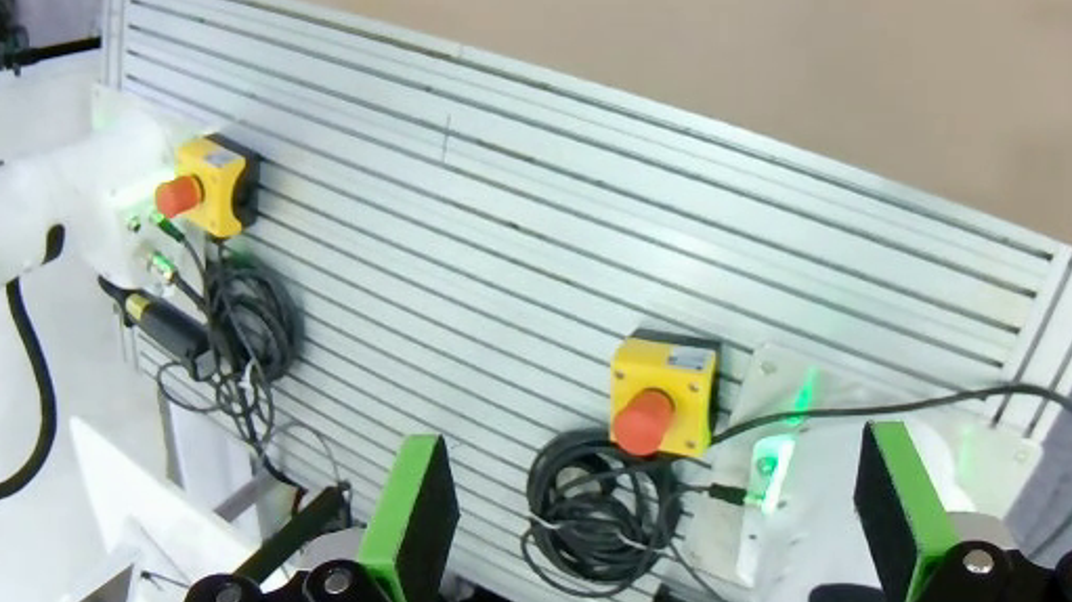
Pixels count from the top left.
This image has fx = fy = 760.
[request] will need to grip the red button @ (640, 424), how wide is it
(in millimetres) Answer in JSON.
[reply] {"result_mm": 35}
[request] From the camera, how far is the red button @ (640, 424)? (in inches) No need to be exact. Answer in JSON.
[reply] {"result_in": 20}
